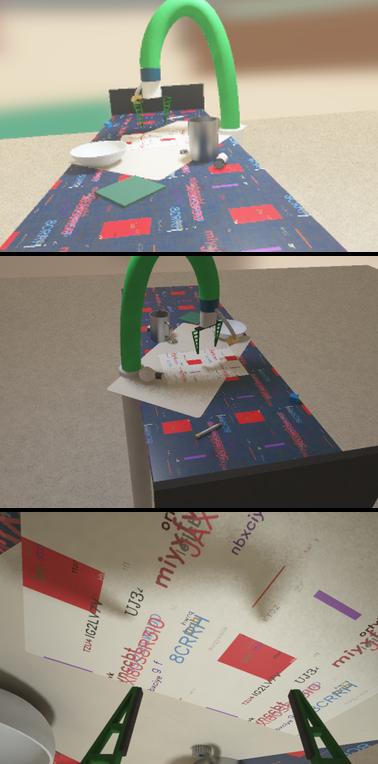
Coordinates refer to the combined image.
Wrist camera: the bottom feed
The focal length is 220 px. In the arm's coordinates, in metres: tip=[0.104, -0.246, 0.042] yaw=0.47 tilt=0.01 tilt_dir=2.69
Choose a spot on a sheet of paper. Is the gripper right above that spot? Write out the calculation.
Sheet of paper: pixel (234, 603)
Where the gripper would land: (215, 634)
Error right in the picture ≈ 0.011 m
Error up in the picture ≈ 0.027 m
Picture right, in the arm's axes = (cos(yaw), sin(yaw)) = (cos(0.47), sin(0.47)) = (0.892, 0.453)
Picture up, in the arm's axes = (-sin(yaw), cos(yaw)) = (-0.453, 0.892)
Move = error right × picture right + error up × picture up = 0.011 × (0.892, 0.453) + 0.027 × (-0.453, 0.892) = (-0.002, 0.029) m
New position = tip + move = (0.104, -0.246) + (-0.002, 0.029) = (0.102, -0.217) m
Length of the move = √((-0.002)² + 0.029²) = 0.029 m
Lined up (within 0.02 m)? 0.029 ≥ 0.02, so no
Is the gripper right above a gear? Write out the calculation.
Gear: pixel (201, 751)
Where the gripper would land: (215, 634)
Error right in the picture ≈ -0.011 m
Error up in the picture ≈ -0.190 m
Picture right, in the arm's axes = (cos(yaw), sin(yaw)) = (cos(0.47), sin(0.47)) = (0.892, 0.453)
Picture up, in the arm's axes = (-sin(yaw), cos(yaw)) = (-0.453, 0.892)
Move = error right × picture right + error up × picture up = -0.011 × (0.892, 0.453) + (-0.190) × (-0.453, 0.892) = (0.076, -0.174) m
New position = tip + move = (0.104, -0.246) + (0.076, -0.174) = (0.180, -0.420) m
Length of the move = √(0.076² + (-0.174)²) = 0.190 m
Lined up (within 0.02 m)? 0.190 ≥ 0.02, so no
